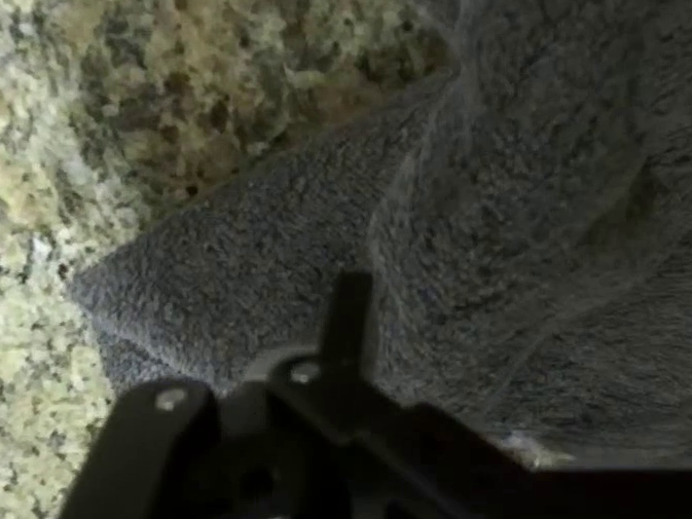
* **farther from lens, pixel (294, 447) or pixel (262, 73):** pixel (262, 73)
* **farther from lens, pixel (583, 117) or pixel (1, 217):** pixel (1, 217)
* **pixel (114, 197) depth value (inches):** 10.5
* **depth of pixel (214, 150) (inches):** 9.9
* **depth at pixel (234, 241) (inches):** 9.2
